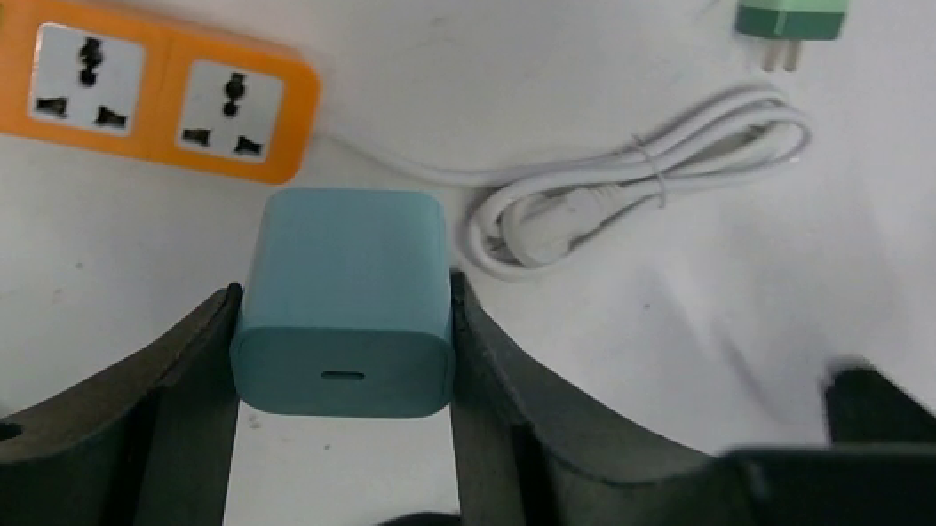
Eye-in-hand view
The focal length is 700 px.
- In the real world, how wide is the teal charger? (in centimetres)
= 3.8
